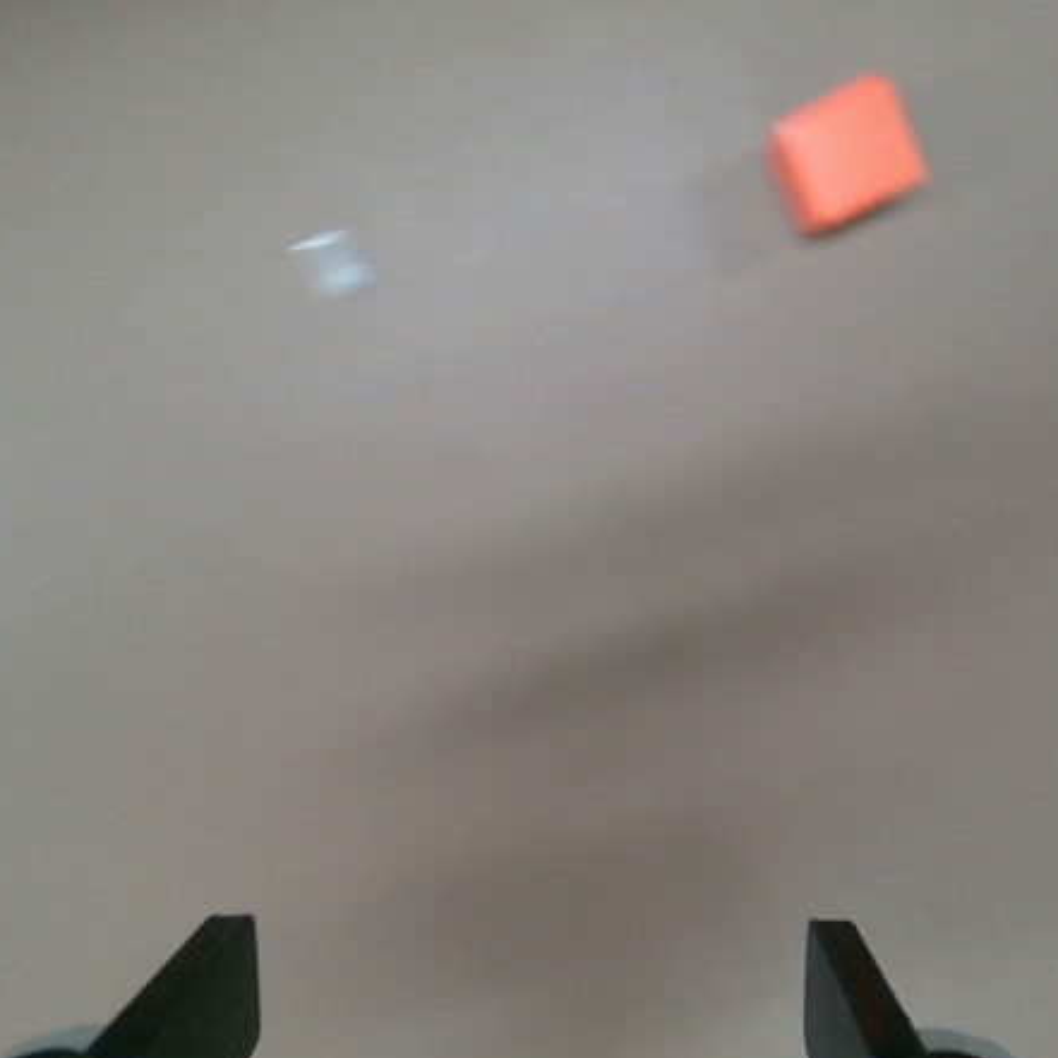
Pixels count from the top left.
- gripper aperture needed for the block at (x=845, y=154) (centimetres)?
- I'd say 6.3 cm.
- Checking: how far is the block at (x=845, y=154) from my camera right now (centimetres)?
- The depth is 42.7 cm.
